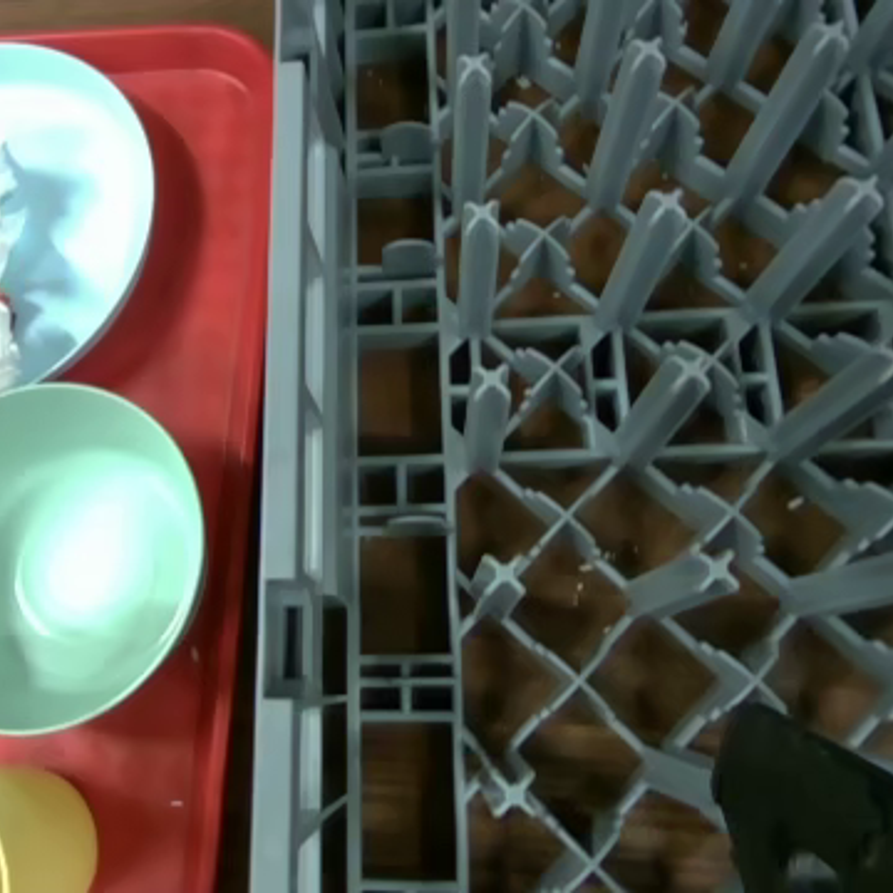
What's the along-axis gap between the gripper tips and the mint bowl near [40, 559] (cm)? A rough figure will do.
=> 20
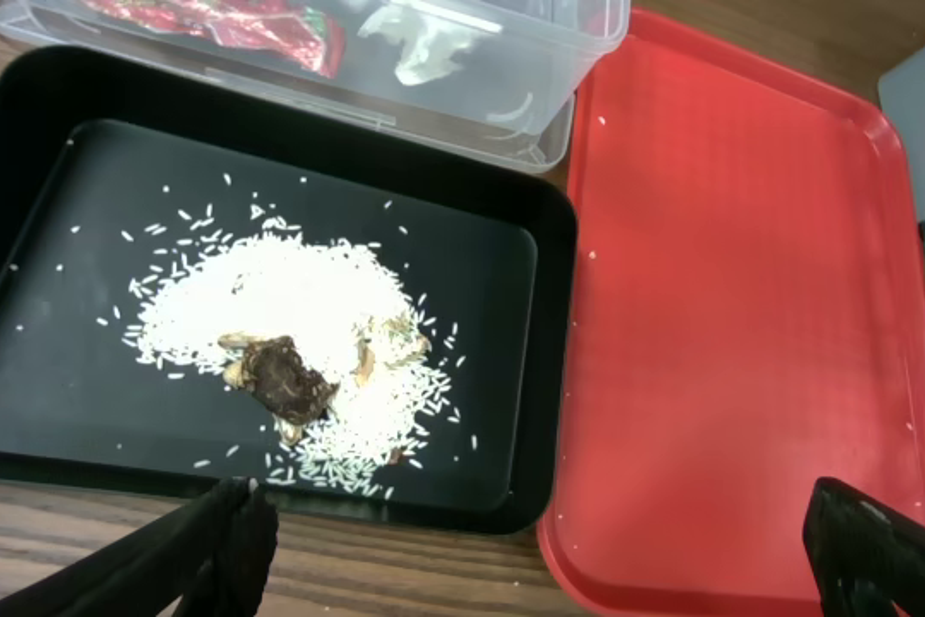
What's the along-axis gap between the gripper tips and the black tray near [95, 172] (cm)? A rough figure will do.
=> 20
